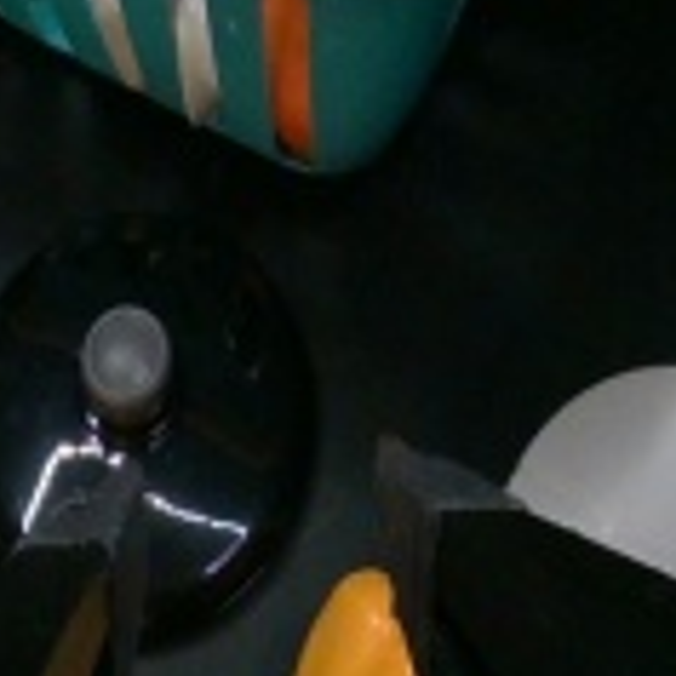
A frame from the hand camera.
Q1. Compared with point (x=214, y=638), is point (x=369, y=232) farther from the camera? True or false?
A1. true

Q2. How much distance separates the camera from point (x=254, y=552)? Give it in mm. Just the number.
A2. 264

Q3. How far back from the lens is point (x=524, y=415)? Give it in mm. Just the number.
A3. 297

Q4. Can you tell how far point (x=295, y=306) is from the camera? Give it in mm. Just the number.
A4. 309

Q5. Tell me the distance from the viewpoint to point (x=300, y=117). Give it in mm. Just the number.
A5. 295

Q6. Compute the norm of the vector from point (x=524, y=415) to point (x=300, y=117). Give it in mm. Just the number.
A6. 101

